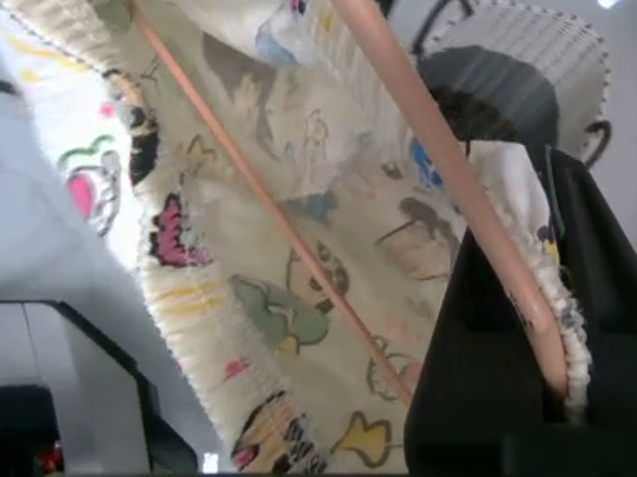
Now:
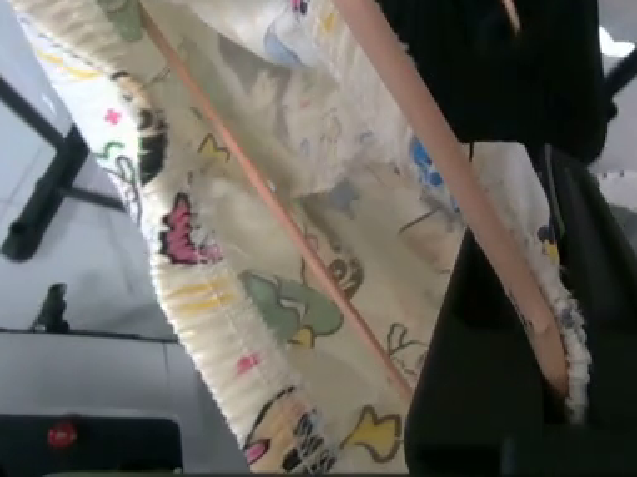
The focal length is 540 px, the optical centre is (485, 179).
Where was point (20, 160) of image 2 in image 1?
out of view
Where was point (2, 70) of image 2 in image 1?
out of view
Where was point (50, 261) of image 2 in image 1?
out of view
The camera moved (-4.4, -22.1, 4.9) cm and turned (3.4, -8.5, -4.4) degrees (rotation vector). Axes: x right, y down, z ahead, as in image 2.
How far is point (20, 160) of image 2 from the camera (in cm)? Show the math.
In image 1: out of view, so can't triangulate
Estimated depth ≈ 98.5 cm
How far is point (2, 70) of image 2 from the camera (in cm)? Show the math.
In image 1: out of view, so can't triangulate
Estimated depth ≈ 101.8 cm
